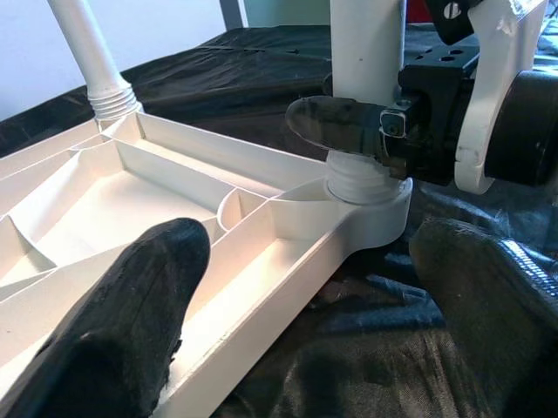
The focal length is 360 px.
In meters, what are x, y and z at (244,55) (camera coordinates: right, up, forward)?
(-0.062, 0.265, 0.608)

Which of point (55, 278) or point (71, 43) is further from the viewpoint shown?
point (71, 43)

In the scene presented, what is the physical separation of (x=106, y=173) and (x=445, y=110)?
0.292 meters

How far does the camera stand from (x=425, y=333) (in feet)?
0.513

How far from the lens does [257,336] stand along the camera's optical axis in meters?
0.153

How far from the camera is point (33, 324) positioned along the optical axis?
17.5 centimetres

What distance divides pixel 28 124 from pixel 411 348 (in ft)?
1.840

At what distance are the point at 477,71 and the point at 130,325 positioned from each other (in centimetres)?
14.1

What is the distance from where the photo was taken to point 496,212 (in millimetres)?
218

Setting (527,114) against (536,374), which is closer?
(536,374)

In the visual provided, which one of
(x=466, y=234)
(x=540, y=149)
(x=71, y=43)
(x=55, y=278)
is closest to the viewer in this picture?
(x=466, y=234)

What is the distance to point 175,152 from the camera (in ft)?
1.128

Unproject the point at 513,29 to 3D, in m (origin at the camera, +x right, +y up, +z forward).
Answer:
(0.078, 0.061, 0.119)

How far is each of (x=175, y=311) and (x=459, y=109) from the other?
0.415 feet

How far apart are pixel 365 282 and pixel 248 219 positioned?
0.233ft

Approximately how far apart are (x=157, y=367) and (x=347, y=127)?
133 millimetres

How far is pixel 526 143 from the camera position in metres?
0.126

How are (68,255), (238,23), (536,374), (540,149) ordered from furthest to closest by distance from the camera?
(238,23)
(68,255)
(540,149)
(536,374)

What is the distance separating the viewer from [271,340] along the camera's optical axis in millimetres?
163

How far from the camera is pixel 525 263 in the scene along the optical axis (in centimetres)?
6.8

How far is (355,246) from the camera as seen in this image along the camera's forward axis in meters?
0.204

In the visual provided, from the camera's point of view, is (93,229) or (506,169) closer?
(506,169)

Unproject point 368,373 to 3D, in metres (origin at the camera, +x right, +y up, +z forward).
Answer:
(0.036, -0.067, 0.146)
